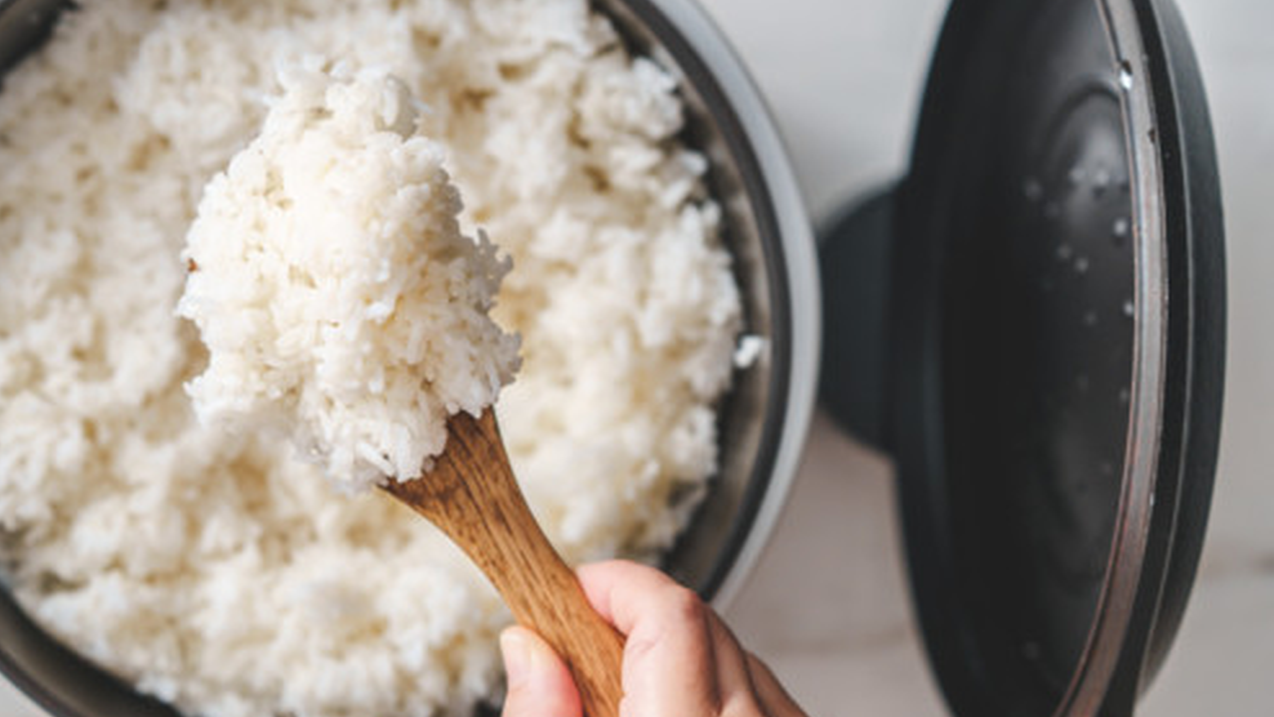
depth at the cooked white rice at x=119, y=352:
0.547 m
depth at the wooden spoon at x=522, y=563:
0.465 m
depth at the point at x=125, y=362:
0.541 m
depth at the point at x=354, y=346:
0.426 m
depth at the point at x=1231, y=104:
0.639 m
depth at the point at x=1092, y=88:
0.518 m
